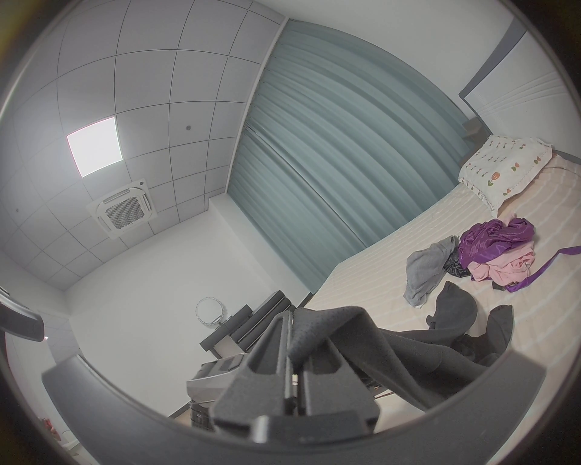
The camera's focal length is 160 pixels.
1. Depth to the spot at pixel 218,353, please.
203.3cm.
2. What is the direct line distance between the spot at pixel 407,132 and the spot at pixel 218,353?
377.7cm.
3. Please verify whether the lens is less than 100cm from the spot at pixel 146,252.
No.
